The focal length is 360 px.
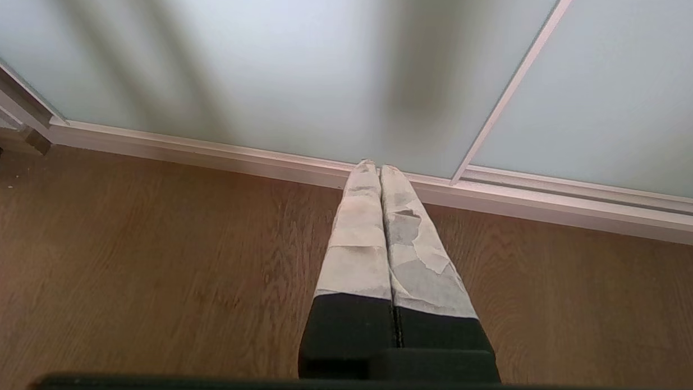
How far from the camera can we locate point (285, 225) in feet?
2.519

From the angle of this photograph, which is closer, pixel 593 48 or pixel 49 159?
pixel 593 48

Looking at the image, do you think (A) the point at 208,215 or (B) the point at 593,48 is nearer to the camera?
(B) the point at 593,48

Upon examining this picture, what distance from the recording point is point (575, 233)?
0.806 meters

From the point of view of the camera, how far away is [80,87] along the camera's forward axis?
642mm

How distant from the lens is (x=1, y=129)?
754 millimetres

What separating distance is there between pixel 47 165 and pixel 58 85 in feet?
0.824

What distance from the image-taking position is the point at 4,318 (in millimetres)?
659

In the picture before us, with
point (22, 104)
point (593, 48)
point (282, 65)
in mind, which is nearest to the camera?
point (593, 48)

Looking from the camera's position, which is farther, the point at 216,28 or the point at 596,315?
the point at 596,315

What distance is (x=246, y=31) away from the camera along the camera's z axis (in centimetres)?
46.8

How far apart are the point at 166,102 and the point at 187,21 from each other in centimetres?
21.8

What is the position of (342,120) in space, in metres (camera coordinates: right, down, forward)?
(-0.007, -0.126, 0.609)

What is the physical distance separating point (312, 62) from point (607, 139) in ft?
1.509

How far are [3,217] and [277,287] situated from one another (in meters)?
0.602

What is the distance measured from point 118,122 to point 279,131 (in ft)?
1.177

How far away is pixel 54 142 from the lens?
2.679 feet

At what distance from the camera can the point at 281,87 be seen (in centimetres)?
55.8

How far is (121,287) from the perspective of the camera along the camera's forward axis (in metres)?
0.695

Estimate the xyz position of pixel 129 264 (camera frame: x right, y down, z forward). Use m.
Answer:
(-0.437, 0.139, 0.714)

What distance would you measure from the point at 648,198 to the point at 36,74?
1.180 metres

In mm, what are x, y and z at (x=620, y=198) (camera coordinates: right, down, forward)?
(540, 8, 705)

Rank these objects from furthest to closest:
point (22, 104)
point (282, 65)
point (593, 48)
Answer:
point (22, 104) → point (282, 65) → point (593, 48)
